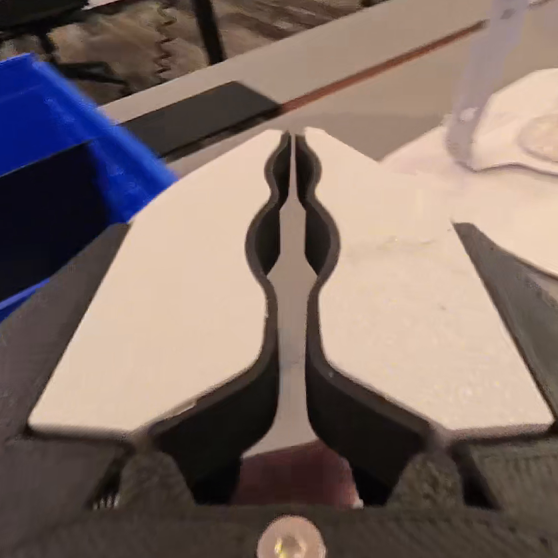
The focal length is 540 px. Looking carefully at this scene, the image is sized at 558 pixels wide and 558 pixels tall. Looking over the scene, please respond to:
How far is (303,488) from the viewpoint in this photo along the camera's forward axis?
0.729 feet

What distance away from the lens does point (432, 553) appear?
2.13 inches

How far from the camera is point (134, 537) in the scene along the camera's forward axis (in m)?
0.056

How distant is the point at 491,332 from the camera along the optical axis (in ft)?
0.251

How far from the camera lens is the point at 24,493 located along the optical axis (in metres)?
0.063

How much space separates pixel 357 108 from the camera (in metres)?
0.446
